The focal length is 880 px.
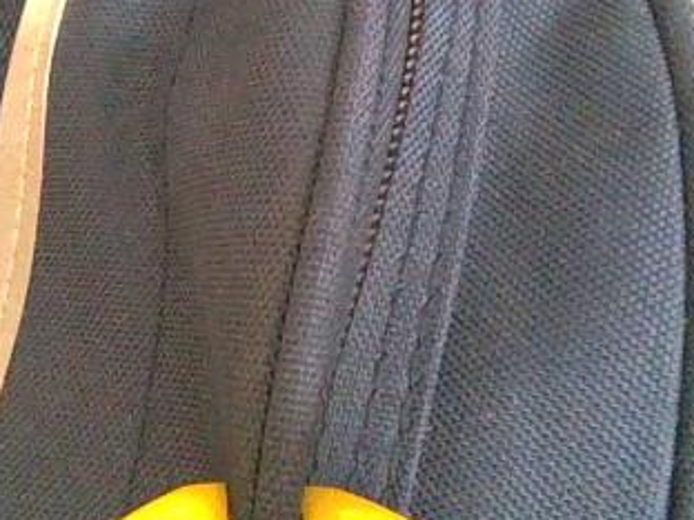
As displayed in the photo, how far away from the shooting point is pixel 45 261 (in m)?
0.117

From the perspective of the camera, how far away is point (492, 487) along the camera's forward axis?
0.103m

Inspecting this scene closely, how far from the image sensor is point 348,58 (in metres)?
0.099

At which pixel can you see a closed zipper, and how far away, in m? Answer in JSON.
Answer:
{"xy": [397, 125], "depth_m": 0.101}

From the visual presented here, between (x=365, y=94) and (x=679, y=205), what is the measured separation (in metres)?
0.046

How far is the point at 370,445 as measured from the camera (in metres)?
0.095

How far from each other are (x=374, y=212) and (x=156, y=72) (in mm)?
41

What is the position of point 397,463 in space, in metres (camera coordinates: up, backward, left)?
(-0.022, -0.097, -0.005)

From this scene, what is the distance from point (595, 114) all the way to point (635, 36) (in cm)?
1.4

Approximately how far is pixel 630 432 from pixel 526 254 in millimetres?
24

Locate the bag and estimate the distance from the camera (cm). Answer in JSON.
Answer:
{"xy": [537, 236], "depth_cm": 11.5}

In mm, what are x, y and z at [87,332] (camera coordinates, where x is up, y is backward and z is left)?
(-9, -113, 34)

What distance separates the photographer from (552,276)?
113 mm

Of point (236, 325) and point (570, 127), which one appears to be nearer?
point (236, 325)

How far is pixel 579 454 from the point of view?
4.20 inches

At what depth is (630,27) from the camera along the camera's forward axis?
0.125 meters

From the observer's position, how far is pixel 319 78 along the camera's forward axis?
10.0 cm
